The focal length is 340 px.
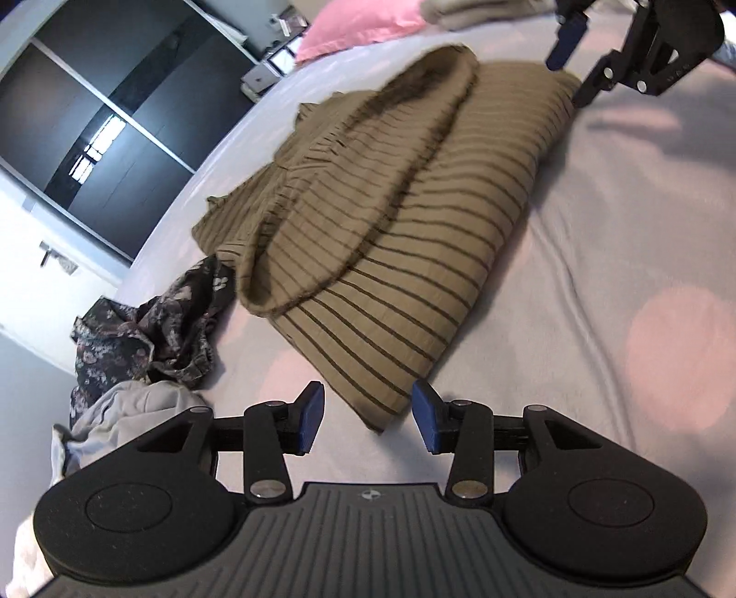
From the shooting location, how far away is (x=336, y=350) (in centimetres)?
19.8

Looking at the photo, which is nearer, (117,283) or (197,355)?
(197,355)

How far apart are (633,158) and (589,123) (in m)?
0.053

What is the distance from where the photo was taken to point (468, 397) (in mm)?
155

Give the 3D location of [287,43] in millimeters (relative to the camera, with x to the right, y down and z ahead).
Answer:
(-411, -1283, 1304)

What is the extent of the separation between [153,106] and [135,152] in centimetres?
30.7

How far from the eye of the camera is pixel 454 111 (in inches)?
9.09

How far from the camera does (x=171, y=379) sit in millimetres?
289

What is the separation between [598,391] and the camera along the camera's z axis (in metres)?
0.119

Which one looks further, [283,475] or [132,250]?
[132,250]

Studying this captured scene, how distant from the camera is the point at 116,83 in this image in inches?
52.61

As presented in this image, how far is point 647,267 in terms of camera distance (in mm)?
126

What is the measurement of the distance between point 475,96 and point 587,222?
143 millimetres

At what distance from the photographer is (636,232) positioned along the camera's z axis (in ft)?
0.449

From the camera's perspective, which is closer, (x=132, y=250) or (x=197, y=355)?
(x=197, y=355)

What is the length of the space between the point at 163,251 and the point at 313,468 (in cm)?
81.6

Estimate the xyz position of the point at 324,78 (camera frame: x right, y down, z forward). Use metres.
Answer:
(-0.118, -0.575, 0.743)

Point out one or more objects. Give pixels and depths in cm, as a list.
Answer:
- pale grey cloth (123, 408): 25.2 cm
- crumpled dark floral garment (156, 331): 32.8 cm
